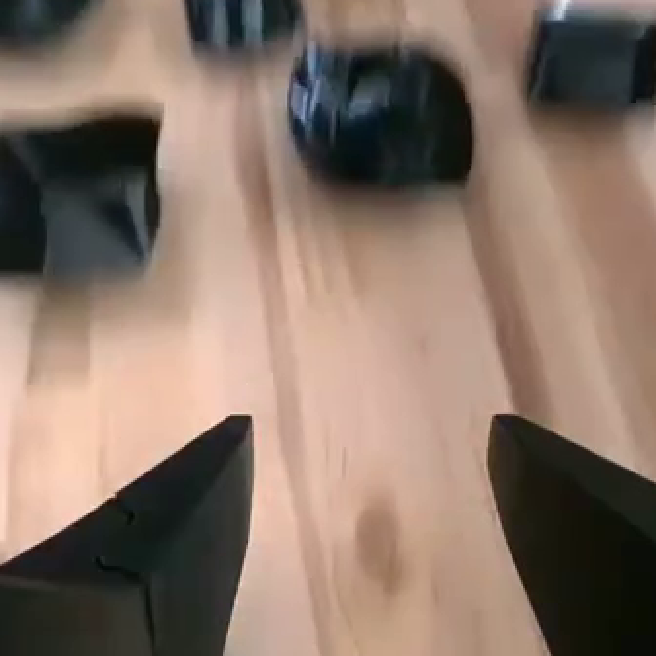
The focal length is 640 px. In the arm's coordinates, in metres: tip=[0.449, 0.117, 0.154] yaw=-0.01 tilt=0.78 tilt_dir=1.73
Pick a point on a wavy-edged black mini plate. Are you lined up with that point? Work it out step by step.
Wavy-edged black mini plate: at (379, 116)
Going straight down, the gripper lands at: (410, 531)
Gap right in the image ≈ -0.004 m
Gap up in the image ≈ 0.176 m
Image right, in the arm's axes = (cos(yaw), sin(yaw)) = (cos(-0.01), sin(-0.01)) = (1.000, -0.010)
Image up, in the arm's axes = (-sin(yaw), cos(yaw)) = (0.010, 1.000)
Move = gap right * image right + gap up * image up = -0.004 * (1.000, -0.010) + 0.176 * (0.010, 1.000) = (-0.002, 0.176) m
New position = tip + move = (0.449, 0.117) + (-0.002, 0.176) = (0.447, 0.293) m
Distance to move = sqrt((-0.002)^2 + 0.176^2) = 0.176 m
Lined up (within 0.02 m)? 0.176 >= 0.02, so no
